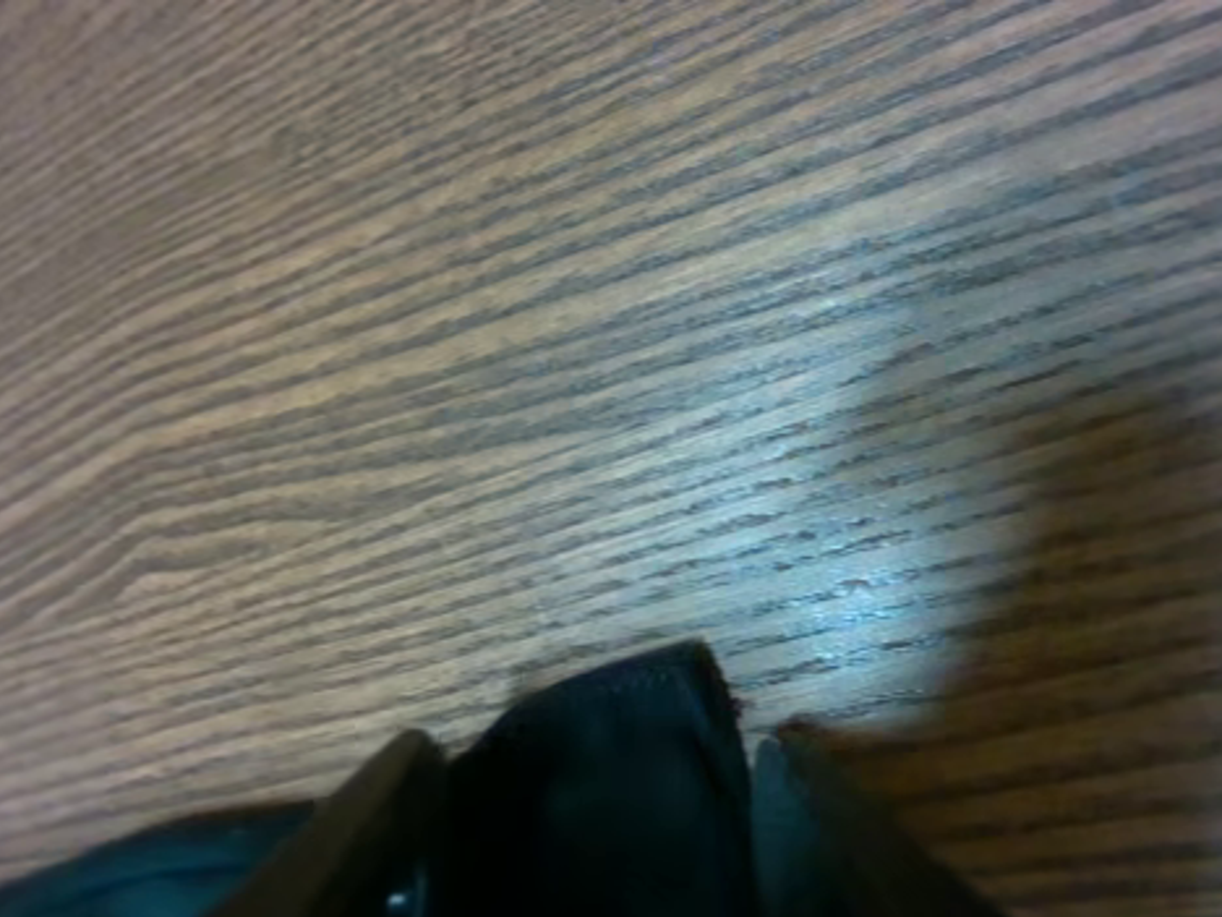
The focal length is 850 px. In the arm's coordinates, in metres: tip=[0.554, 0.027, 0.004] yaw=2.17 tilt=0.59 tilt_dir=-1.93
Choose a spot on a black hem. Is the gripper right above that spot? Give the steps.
Black hem: at (607, 837)
Going straight down, the gripper lands at: (631, 750)
Offset right in the picture ~ -0.003 m
Offset up in the picture ~ -0.012 m
Picture right, in the arm's axes = (cos(yaw), sin(yaw)) = (cos(2.17), sin(2.17)) = (-0.564, 0.826)
Picture up, in the arm's axes = (-sin(yaw), cos(yaw)) = (-0.826, -0.564)
Move = offset right * picture right + offset up * picture up = -0.003 * (-0.564, 0.826) + (-0.012) * (-0.826, -0.564) = (0.012, 0.004) m
New position = tip + move = (0.554, 0.027) + (0.012, 0.004) = (0.566, 0.031) m
Length of the move = sqrt(0.012**2 + 0.004**2) = 0.013 m
Lined up (within 0.02 m)? 0.013 < 0.02, so yes
